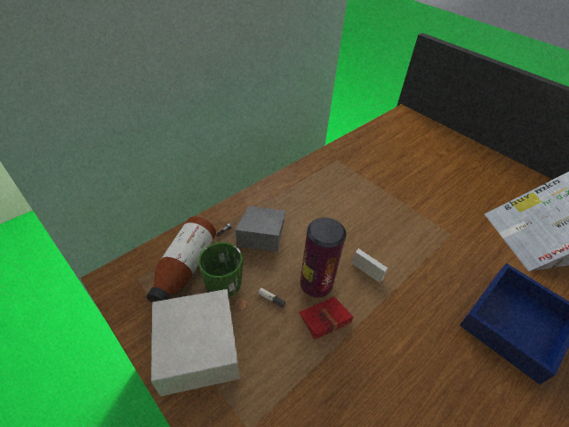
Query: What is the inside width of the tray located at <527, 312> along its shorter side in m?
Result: 0.10 metres
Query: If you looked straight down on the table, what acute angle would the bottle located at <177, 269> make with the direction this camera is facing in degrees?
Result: 14 degrees
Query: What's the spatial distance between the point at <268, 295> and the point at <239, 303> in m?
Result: 0.04 metres
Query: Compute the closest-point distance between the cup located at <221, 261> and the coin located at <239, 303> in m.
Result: 0.01 metres
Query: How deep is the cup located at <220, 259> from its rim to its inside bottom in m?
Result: 0.06 metres
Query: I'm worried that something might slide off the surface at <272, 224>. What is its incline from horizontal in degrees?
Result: 24 degrees
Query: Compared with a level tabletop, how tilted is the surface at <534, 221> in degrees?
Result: 36 degrees
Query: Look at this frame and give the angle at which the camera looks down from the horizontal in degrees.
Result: 46 degrees
